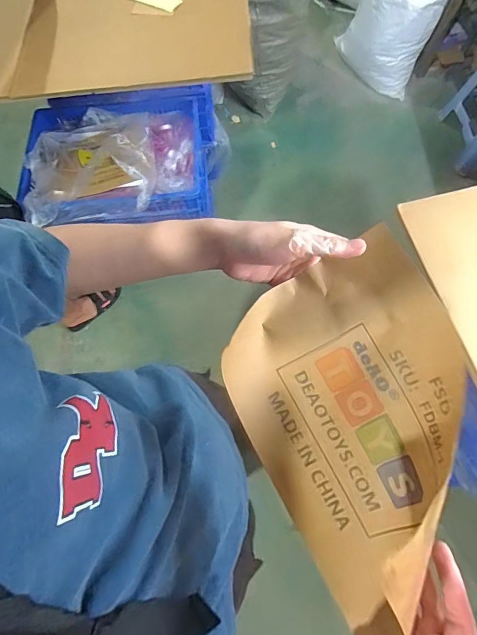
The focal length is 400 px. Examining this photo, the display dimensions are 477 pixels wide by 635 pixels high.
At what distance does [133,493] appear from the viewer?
353 millimetres

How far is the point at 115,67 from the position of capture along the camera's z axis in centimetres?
94.1

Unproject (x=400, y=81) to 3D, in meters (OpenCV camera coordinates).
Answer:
(0.767, -1.115, 1.661)

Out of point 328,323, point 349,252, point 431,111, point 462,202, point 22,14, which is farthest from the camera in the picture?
point 431,111

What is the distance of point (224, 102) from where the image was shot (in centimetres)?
175.3

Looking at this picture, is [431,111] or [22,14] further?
[431,111]

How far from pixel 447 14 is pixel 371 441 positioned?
1.856 metres

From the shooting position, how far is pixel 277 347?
1.250 feet

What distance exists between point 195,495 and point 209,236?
263mm

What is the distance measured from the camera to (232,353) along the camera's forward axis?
14.53 inches

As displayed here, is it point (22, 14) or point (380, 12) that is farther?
point (380, 12)

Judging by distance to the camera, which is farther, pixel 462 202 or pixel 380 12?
pixel 380 12

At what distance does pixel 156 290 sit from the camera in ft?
5.120

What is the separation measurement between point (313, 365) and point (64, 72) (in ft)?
3.471

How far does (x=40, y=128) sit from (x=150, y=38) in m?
0.519

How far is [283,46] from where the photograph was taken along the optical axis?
1.484 m

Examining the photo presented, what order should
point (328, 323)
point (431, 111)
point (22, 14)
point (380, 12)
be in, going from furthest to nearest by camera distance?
point (431, 111)
point (380, 12)
point (22, 14)
point (328, 323)

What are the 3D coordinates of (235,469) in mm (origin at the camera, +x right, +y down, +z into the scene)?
(-4, 198, 616)

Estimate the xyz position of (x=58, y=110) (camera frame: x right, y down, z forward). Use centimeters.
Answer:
(-56.7, -65.2, 112.6)

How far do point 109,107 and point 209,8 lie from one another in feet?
1.611

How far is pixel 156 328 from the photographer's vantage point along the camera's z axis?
1576mm

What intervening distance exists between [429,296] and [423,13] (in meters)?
1.691

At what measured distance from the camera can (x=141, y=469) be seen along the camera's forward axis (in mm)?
376
